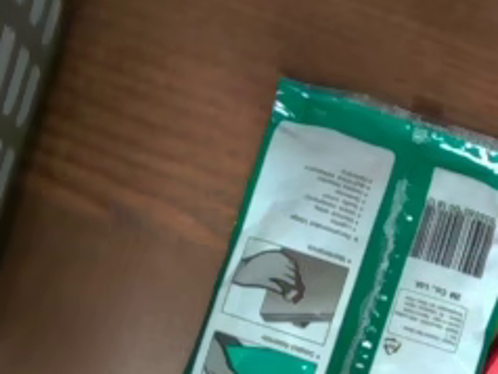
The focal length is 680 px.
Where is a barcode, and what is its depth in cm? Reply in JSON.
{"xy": [457, 235], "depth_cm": 32.8}
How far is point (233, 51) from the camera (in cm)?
33.9
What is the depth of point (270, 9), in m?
0.341
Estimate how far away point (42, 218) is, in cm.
33.0
